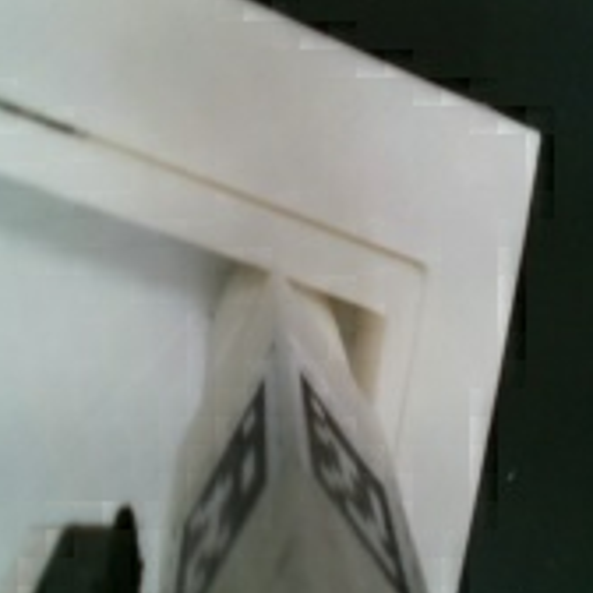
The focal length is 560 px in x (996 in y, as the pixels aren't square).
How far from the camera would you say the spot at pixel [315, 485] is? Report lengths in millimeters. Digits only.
73

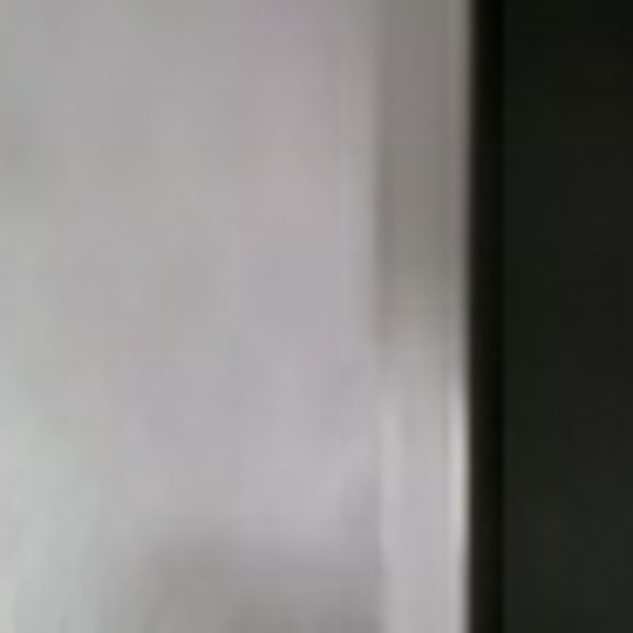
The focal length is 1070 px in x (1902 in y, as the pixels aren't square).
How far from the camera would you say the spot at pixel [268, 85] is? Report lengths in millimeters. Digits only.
104

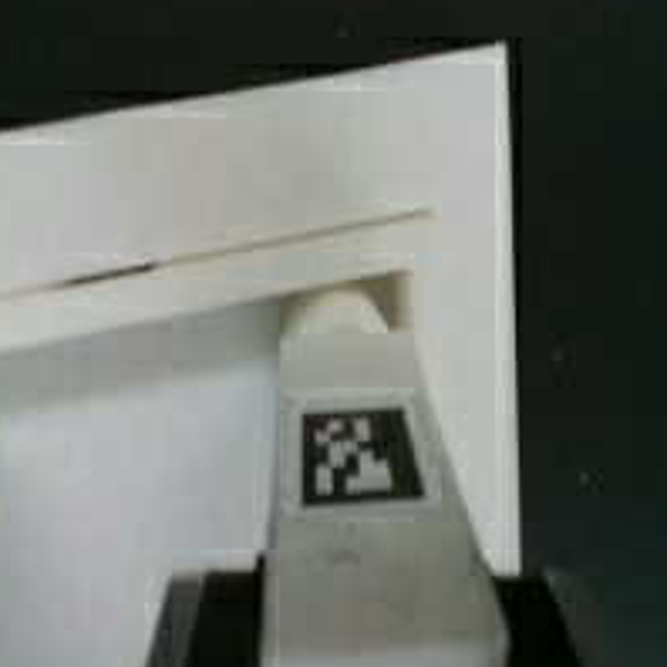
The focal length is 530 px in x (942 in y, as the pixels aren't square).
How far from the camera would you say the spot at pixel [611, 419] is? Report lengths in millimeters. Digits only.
176

